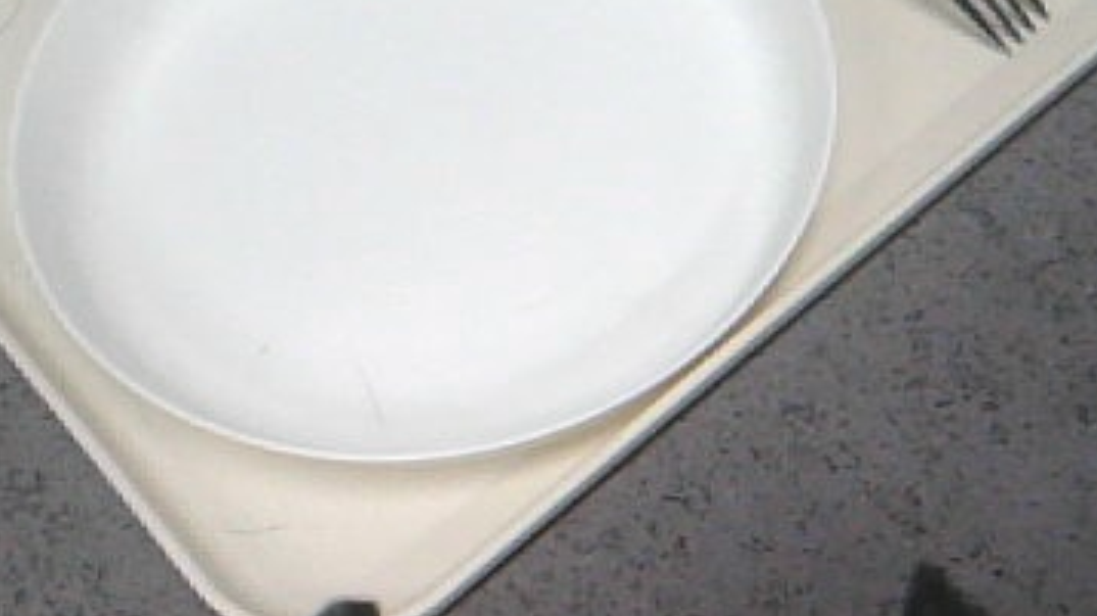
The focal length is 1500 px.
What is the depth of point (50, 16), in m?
0.351
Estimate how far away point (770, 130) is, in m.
0.342
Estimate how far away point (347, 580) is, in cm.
30.2
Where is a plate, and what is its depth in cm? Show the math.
Pixel: (421, 139)
Opposite edges: (13, 131), (831, 131)
Size in the image = 831 − 13 = 818 px
Real size ≈ 18.3 cm
Distance = focal length × real size / size in the image = 1500 × 18.3 / 818 = 33.6 cm
